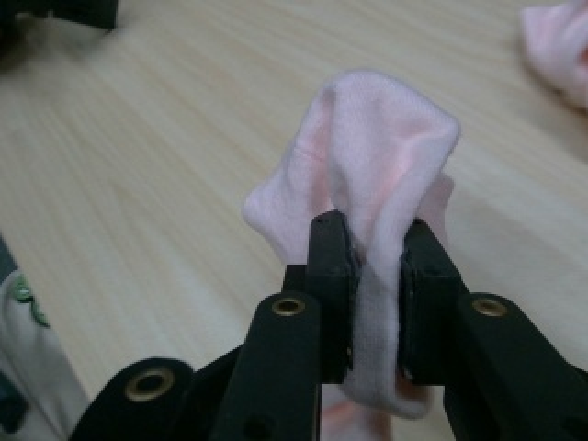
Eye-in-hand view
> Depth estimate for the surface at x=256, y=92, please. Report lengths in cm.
About 24.1 cm
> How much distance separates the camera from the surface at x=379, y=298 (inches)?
About 3.2 in
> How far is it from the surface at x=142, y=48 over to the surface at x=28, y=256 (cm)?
About 15.7 cm
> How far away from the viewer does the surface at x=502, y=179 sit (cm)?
About 17.6 cm
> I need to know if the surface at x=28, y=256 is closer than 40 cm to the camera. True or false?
True
